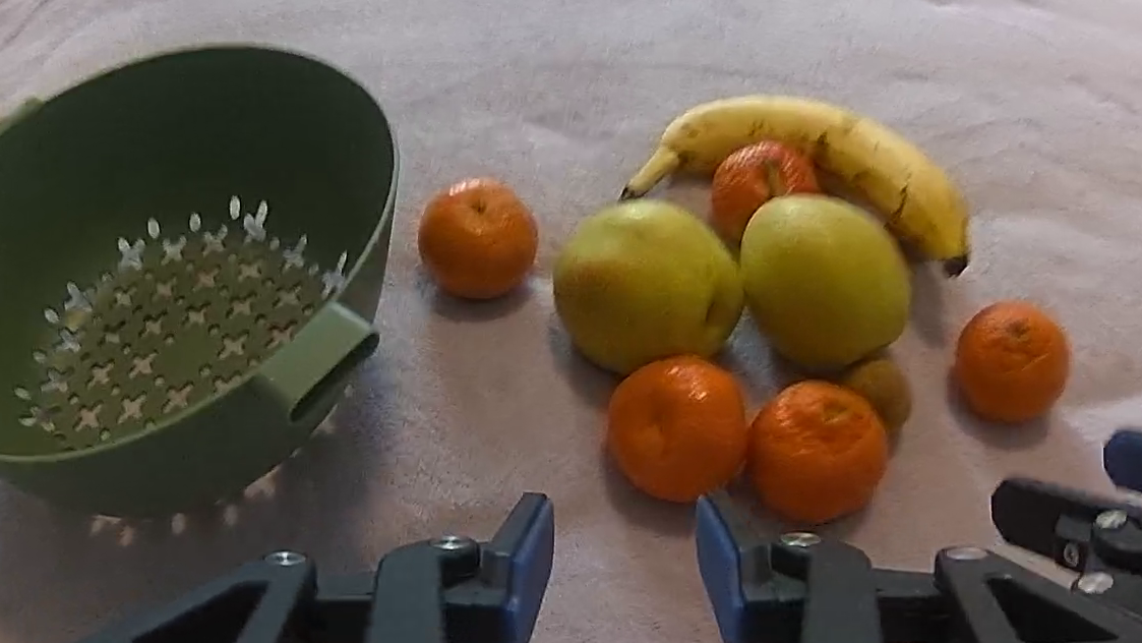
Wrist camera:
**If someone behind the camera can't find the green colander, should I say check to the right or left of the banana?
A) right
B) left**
B

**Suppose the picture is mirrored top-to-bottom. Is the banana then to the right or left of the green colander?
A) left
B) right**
B

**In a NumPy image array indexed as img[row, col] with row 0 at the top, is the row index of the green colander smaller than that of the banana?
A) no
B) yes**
A

